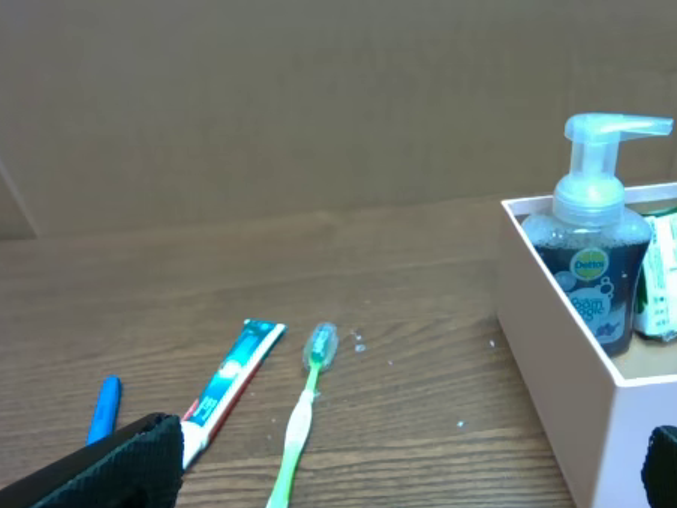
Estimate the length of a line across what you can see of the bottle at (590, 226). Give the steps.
Actual span ~ 7.6 cm
Edge pixels: (532, 215), (651, 239)
Span in the image = sqrt((651 - 532)**2 + (239 - 215)**2) = 121 px
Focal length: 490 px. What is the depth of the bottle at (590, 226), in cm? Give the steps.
Depth = focal length * actual span / span in the image = 490 * 7.6 / 121 = 30.8 cm
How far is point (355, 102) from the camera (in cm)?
55.2
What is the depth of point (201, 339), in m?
0.402
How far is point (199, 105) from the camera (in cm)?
54.3
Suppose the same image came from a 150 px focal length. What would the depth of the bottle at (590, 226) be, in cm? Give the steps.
Depth = focal length * actual span / span in the image = 150 * 7.6 / 121 = 9.4 cm
